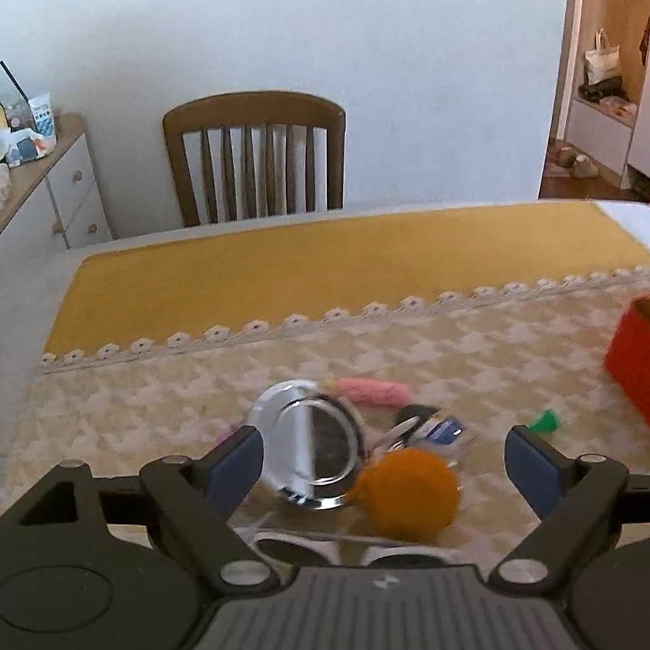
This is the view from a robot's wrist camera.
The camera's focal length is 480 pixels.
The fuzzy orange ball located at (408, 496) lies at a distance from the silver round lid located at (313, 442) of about 59 mm.
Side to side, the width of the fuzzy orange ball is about 52 mm.
